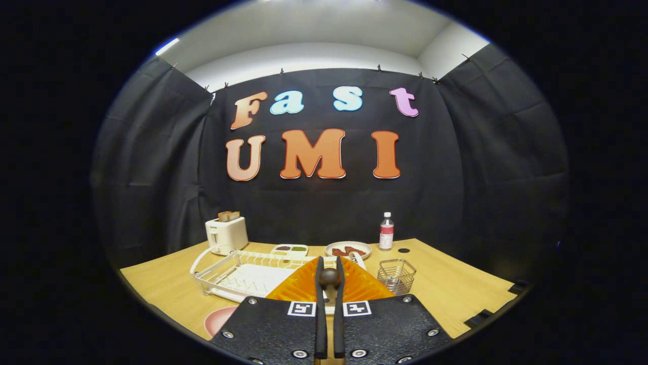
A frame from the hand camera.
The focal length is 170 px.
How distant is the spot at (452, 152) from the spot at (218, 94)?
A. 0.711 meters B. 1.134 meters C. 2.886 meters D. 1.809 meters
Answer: D
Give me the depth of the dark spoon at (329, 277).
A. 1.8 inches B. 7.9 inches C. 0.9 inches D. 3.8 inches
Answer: D
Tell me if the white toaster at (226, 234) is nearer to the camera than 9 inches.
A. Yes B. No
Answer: B
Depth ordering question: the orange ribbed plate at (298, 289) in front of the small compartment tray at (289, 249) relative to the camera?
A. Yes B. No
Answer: A
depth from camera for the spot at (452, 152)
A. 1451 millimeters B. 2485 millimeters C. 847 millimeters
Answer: C
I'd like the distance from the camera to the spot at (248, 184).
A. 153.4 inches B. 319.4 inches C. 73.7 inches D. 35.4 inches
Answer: D
